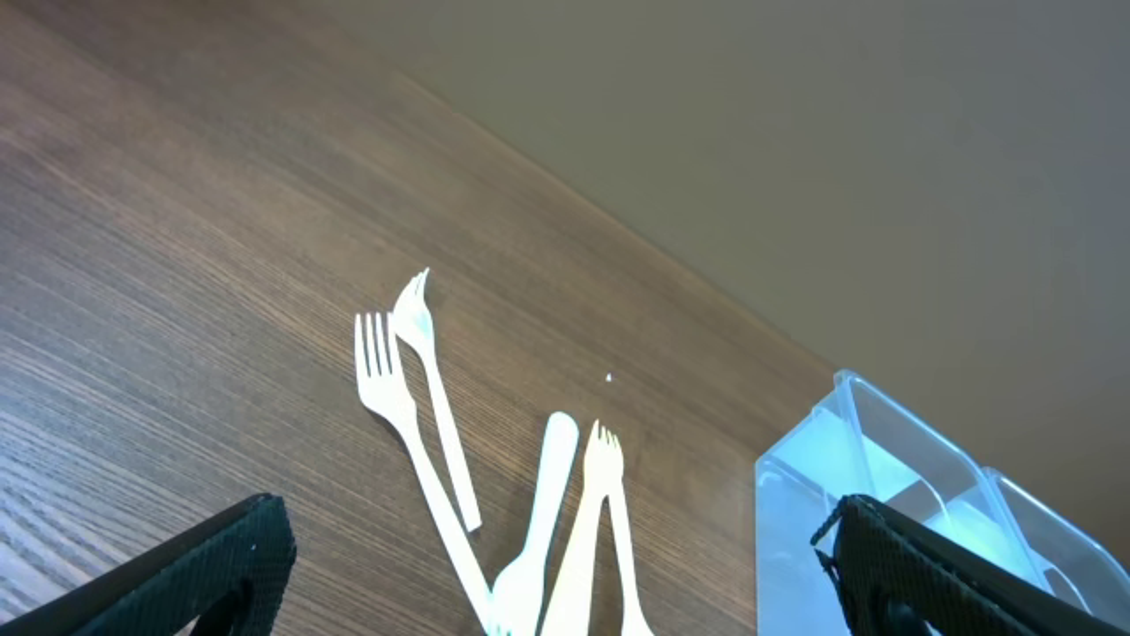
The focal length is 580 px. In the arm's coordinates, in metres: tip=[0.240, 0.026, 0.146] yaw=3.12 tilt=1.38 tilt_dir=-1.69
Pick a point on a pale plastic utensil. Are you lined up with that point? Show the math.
Pale plastic utensil: pixel (410, 311)
Where the gripper would land if it went straight down: below the image
Gap right in the image: about -0.026 m
Gap up in the image: about 0.222 m
Image right, in the arm's axes = (cos(yaw), sin(yaw)) = (cos(3.12), sin(3.12)) = (-1.000, 0.022)
Image up, in the arm's axes = (-sin(yaw), cos(yaw)) = (-0.022, -1.000)
Move = gap right * image right + gap up * image up = -0.026 * (-1.000, 0.022) + 0.222 * (-0.022, -1.000) = (0.021, -0.223) m
New position = tip + move = (0.240, 0.026) + (0.021, -0.223) = (0.261, -0.197) m
Length of the move = sqrt(0.021^2 + (-0.223)^2) = 0.224 m
Lined up (within 0.02 m)? 0.224 >= 0.02, so no
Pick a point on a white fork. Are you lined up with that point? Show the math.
White fork: pixel (382, 387)
Where the gripper would land if it went straight down: below the image
Gap right in the image: about -0.026 m
Gap up in the image: about 0.159 m
Image right, in the arm's axes = (cos(yaw), sin(yaw)) = (cos(3.12), sin(3.12)) = (-1.000, 0.022)
Image up, in the arm's axes = (-sin(yaw), cos(yaw)) = (-0.022, -1.000)
Move = gap right * image right + gap up * image up = -0.026 * (-1.000, 0.022) + 0.159 * (-0.022, -1.000) = (0.023, -0.160) m
New position = tip + move = (0.240, 0.026) + (0.023, -0.160) = (0.263, -0.134) m
Length of the move = sqrt(0.023^2 + (-0.160)^2) = 0.162 m
Lined up (within 0.02 m)? 0.162 >= 0.02, so no
